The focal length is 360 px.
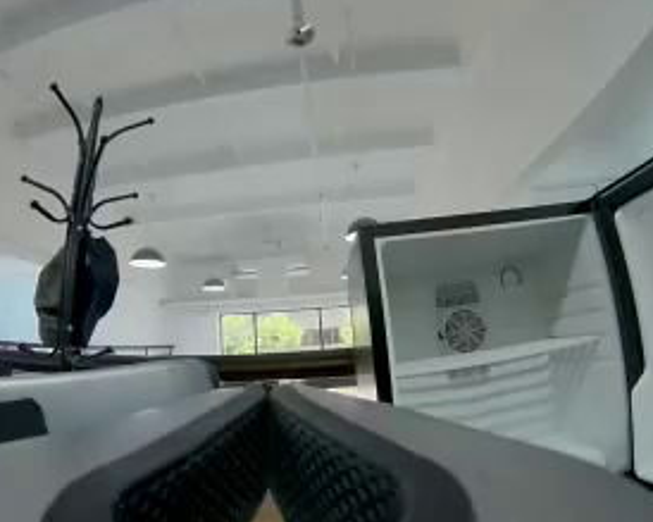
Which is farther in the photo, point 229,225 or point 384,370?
point 229,225

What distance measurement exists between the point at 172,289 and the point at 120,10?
425.1cm

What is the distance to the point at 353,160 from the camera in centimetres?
516.6

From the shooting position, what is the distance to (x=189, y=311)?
547.6 cm

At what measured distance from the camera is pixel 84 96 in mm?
3173

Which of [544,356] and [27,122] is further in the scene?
[27,122]

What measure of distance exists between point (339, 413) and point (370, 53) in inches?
158.81

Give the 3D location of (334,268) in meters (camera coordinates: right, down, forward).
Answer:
(0.133, 0.115, 5.688)

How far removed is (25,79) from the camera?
8.875ft

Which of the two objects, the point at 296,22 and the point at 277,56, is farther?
the point at 277,56

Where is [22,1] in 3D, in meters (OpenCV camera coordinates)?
(-2.620, -2.226, 1.967)

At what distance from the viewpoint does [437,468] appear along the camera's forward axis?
6.9cm

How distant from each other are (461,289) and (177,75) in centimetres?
362.6

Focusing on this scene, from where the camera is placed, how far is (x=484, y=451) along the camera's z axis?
2.89 inches

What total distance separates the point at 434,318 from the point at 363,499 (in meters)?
0.75

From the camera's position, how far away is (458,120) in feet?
14.22

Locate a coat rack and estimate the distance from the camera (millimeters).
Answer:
(82, 203), 865 millimeters

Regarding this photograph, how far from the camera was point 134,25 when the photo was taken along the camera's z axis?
99.47 inches
